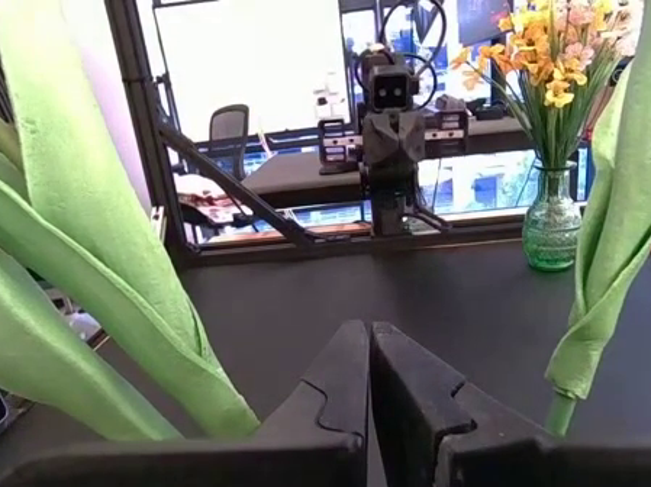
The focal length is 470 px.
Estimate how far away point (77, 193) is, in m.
0.084
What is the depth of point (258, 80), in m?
3.079
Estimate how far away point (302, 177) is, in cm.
119.3
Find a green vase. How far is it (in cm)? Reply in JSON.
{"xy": [554, 218], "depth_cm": 59.0}
